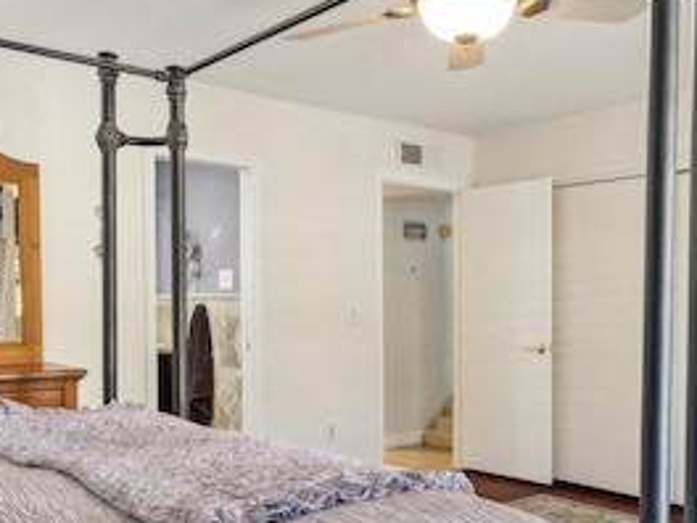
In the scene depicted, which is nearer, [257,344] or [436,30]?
[436,30]

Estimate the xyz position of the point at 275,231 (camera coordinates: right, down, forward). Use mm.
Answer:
(-426, -173, 4547)

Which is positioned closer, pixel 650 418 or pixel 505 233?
pixel 650 418

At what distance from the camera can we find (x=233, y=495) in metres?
1.22

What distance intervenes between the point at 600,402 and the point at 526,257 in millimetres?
1077

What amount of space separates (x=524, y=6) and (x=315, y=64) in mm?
1636

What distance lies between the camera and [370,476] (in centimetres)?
129

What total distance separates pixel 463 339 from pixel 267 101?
2227mm

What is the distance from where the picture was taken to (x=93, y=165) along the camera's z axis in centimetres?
389

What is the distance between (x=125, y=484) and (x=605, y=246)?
4.03 meters

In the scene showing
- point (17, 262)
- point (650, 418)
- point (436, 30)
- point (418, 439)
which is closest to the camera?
point (650, 418)

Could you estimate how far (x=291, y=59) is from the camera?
3.79 metres

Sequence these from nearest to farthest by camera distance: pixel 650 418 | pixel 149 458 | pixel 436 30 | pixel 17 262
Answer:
pixel 650 418, pixel 149 458, pixel 436 30, pixel 17 262

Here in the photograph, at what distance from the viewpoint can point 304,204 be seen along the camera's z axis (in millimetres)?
4687

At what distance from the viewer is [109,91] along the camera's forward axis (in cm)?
259

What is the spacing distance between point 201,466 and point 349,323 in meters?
3.45

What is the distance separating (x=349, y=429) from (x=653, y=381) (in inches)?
147

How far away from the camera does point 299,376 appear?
4.61 meters

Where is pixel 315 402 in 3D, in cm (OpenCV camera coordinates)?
(-20, 89, 466)

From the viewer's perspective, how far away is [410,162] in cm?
522

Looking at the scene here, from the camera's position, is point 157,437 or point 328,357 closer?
point 157,437

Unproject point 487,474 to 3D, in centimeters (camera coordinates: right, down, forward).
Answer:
(101, 154, 527)

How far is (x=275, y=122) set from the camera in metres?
4.56
